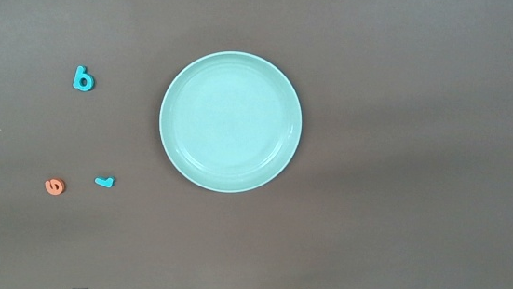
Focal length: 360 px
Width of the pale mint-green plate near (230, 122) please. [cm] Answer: 19.8
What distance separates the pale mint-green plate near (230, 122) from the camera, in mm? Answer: 524
